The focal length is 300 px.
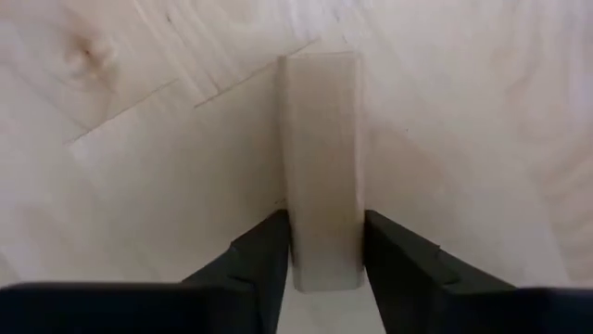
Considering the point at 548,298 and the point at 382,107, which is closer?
the point at 548,298

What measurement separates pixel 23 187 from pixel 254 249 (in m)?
0.095

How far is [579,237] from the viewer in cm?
10.6

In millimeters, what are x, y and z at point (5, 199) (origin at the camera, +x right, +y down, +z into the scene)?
(-106, 11, 107)

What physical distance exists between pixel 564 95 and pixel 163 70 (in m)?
0.129

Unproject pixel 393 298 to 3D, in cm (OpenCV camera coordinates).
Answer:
(2.5, 3.4, 7.8)

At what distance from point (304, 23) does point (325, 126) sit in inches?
1.31

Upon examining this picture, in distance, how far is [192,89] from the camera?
97 mm

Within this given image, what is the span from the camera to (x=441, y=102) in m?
0.096

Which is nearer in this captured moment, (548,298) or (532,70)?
(548,298)

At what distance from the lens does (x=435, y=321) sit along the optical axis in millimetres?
59

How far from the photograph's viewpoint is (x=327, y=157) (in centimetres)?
8.8

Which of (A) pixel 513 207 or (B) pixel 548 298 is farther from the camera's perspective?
(A) pixel 513 207

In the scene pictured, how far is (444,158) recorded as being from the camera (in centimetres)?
10.1

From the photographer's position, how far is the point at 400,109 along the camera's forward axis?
97 mm

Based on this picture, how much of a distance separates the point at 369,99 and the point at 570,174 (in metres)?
0.074

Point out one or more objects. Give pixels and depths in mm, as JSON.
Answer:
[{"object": "tan block", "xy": [321, 167], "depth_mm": 89}]

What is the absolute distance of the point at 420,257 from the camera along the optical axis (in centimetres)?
6.9
